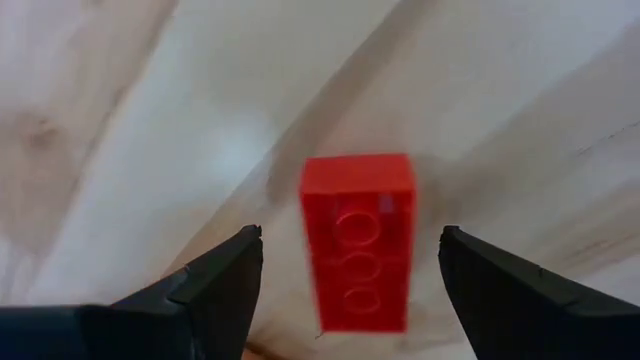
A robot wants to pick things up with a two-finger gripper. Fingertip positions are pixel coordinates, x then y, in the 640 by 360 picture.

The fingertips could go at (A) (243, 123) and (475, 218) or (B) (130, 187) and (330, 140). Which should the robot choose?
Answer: A

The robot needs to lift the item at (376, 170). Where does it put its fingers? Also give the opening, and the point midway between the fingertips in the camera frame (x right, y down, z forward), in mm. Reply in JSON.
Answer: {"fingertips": [[285, 236], [437, 233]], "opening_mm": 54, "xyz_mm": [13, 18, 116]}

